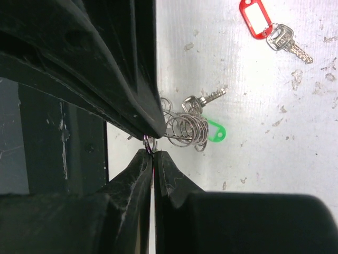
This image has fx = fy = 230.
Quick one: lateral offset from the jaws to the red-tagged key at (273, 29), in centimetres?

Roughly 12.7 centimetres right.

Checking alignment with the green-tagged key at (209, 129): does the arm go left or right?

Right, as far as I can tell.

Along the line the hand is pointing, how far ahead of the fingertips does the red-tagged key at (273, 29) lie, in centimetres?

I'd say 15.3 centimetres.

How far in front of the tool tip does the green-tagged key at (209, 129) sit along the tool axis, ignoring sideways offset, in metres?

0.094 metres.

